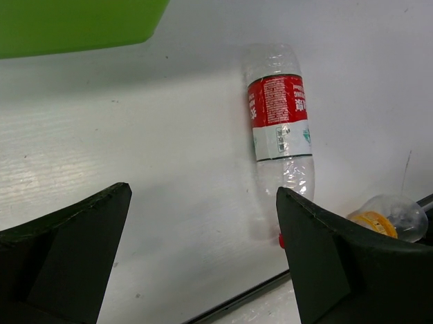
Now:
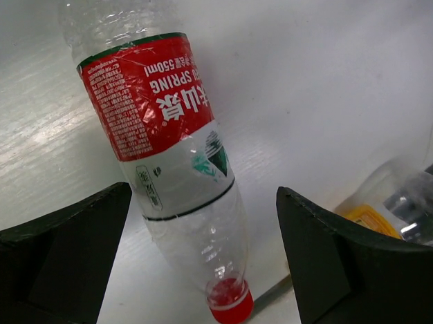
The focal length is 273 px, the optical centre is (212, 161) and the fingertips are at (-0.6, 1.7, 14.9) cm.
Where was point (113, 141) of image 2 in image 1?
[266, 115]
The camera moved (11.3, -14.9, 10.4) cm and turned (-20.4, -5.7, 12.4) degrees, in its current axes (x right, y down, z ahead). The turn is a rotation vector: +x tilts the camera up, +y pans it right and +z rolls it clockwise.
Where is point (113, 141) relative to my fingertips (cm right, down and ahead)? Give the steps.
In image 1: (266, 115)
Lens distortion: small
Without the rotation = (266, 115) rotated by (20.4, 5.7, -12.4) degrees = (280, -15)
Shift in x = 280 − 113 = 167 px
Pixels from centre = 280 − 212 = 68 px
Depth = (focal length × move right − pixels from centre × move ahead) ÷ shift = (273 × 11.3 − 68 × 10.4) ÷ 167 = (3084.9 − 707.2) ÷ 167 = 2377.7 ÷ 167 = 14.2 cm
Right of the camera = (x − centre x) × depth ÷ focal length = (113 − 212) × 14.2 ÷ 273 = -5.1 cm
Down from the camera = (y − centre y) × depth ÷ focal length = (141 − 161) × 14.2 ÷ 273 = -1.0 cm
From the fingertips = (right, down, depth) − fingertips = (-5.1, -1.0, 14.2) − (-0.6, 1.7, 14.9) = (-4.5, -2.7, -0.7) cm
Between the fingers? no
